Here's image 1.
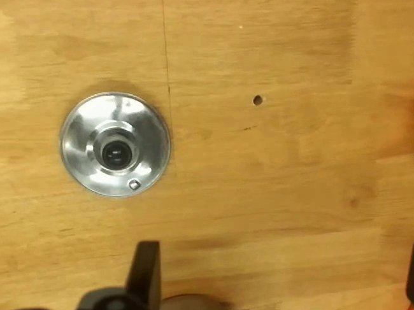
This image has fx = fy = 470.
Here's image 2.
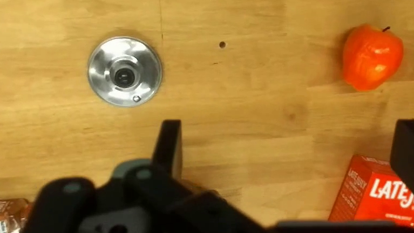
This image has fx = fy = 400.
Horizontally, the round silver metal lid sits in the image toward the left.
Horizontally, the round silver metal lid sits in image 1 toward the left.
